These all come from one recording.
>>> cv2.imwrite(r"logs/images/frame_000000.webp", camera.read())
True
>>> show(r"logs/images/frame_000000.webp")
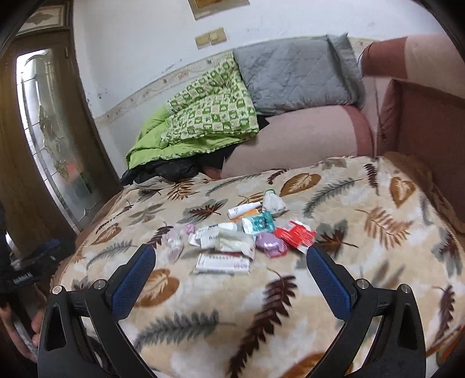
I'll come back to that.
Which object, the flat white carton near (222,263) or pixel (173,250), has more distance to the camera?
pixel (173,250)
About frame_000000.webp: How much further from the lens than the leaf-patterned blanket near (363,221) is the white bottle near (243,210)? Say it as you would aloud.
sixteen centimetres
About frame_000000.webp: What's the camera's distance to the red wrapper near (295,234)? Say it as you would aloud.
thirty-six centimetres
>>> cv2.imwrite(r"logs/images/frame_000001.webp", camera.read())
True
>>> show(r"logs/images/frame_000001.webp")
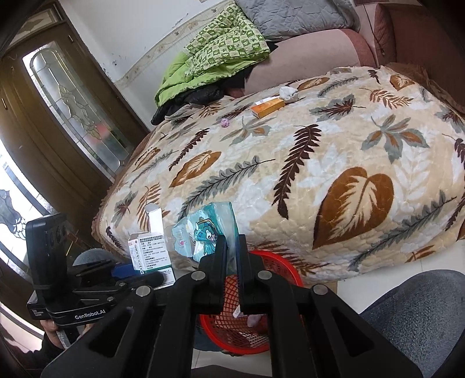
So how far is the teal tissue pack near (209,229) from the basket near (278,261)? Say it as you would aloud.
twenty-three centimetres
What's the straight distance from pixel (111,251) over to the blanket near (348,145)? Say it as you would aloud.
ninety-three centimetres
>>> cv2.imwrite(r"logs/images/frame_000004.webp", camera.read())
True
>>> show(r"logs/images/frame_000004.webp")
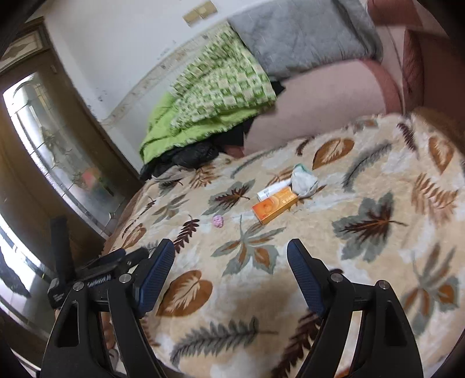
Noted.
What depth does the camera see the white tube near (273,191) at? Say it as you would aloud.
forty-three centimetres
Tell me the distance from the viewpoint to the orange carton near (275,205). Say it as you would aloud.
thirty-nine centimetres
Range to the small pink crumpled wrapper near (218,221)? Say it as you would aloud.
forty-six centimetres
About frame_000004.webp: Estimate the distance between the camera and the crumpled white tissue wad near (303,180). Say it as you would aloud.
thirty-seven centimetres
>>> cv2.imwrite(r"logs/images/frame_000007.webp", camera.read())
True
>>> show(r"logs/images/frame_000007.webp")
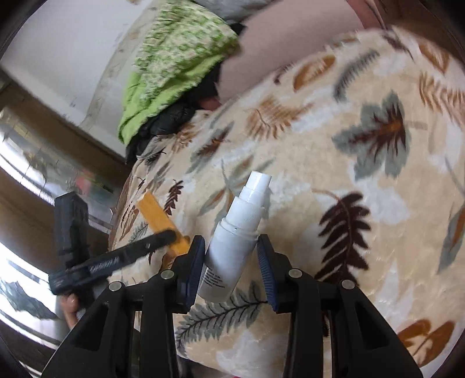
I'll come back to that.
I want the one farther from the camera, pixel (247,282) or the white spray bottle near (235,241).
pixel (247,282)
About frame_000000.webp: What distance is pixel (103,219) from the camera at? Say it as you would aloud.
seventy-one centimetres
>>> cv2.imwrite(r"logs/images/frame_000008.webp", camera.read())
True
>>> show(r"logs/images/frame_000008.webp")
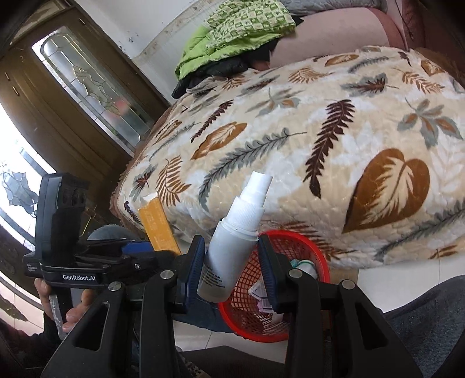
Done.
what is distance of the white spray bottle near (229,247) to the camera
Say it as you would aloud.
eleven centimetres
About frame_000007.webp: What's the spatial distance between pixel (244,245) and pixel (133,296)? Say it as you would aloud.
seven centimetres
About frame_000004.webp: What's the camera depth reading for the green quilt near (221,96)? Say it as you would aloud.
fifty-nine centimetres
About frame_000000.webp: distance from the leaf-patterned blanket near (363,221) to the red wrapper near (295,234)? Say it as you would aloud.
nineteen centimetres
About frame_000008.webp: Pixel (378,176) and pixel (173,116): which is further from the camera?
pixel (173,116)
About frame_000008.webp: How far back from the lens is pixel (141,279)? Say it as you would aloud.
thirteen centimetres
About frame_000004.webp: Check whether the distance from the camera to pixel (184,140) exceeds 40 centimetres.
yes
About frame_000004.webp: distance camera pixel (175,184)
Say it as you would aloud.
seventy-seven centimetres
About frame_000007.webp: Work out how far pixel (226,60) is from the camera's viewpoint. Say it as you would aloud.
forty-seven centimetres
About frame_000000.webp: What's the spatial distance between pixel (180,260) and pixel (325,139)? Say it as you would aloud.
sixty-eight centimetres
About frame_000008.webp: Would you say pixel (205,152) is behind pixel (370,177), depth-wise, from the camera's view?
yes
